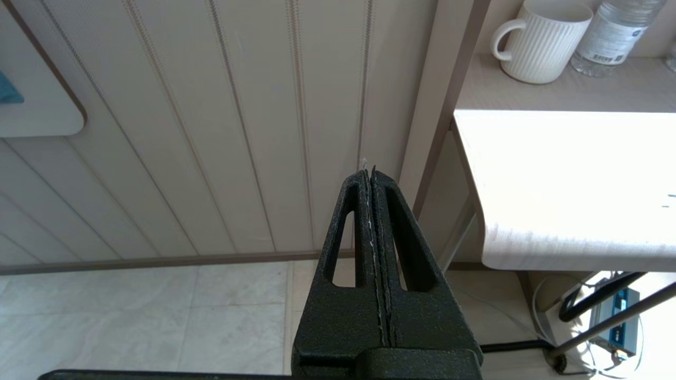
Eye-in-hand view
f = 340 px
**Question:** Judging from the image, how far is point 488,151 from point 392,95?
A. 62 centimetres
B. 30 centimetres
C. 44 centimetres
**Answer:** B

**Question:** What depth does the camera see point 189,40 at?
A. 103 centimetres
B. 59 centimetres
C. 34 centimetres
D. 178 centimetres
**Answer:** B

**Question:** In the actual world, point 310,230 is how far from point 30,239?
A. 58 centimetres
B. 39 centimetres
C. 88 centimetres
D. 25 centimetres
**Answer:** C

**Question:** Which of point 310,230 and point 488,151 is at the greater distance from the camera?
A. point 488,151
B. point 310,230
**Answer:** B

